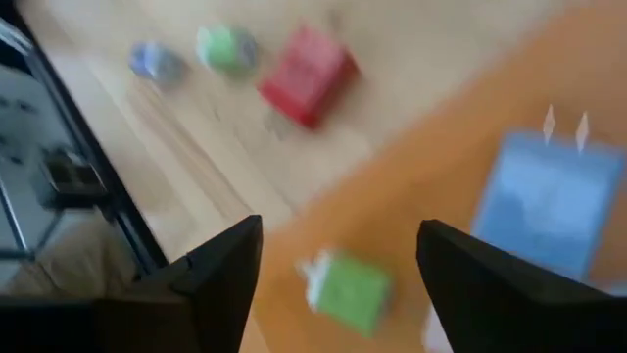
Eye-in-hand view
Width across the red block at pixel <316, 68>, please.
That'd be about 43 mm.

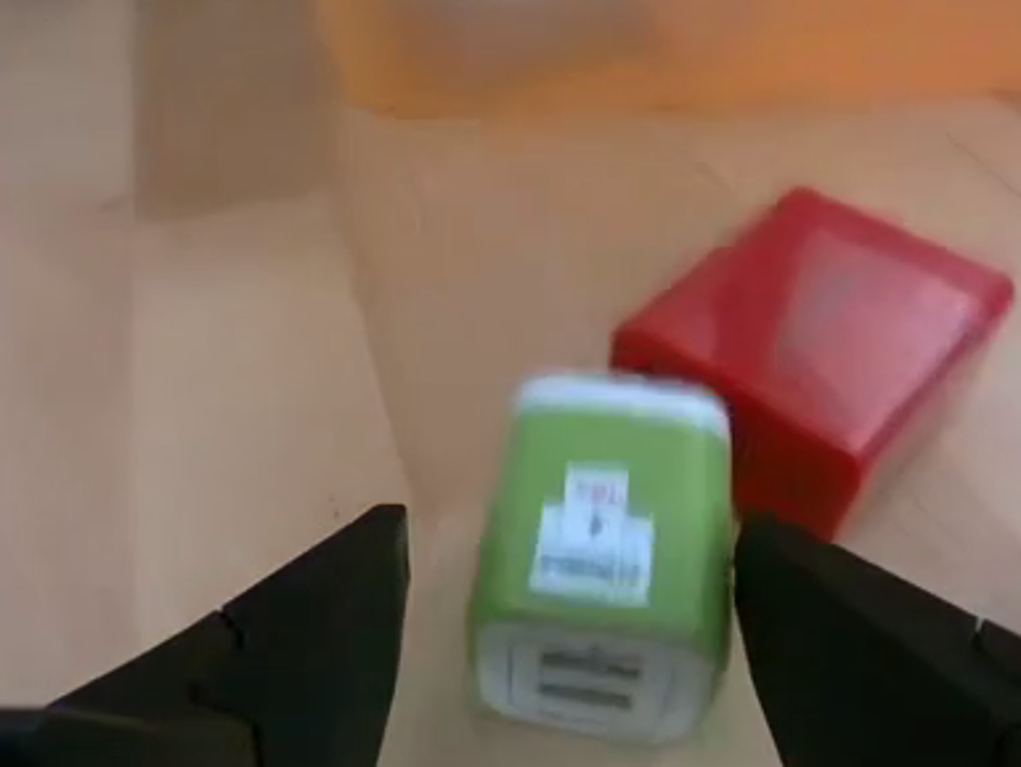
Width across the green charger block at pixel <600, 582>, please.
That'd be about 30 mm.

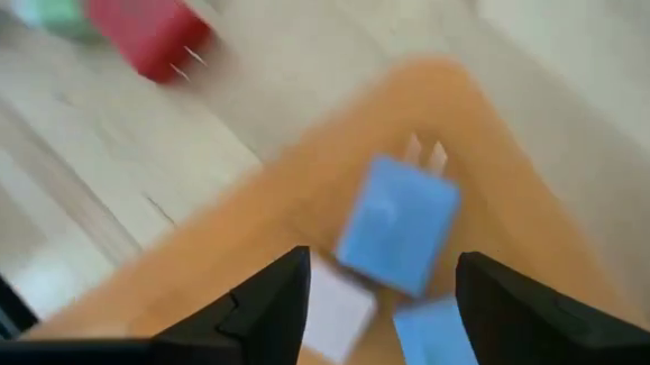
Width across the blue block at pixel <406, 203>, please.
That'd be about 45 mm.

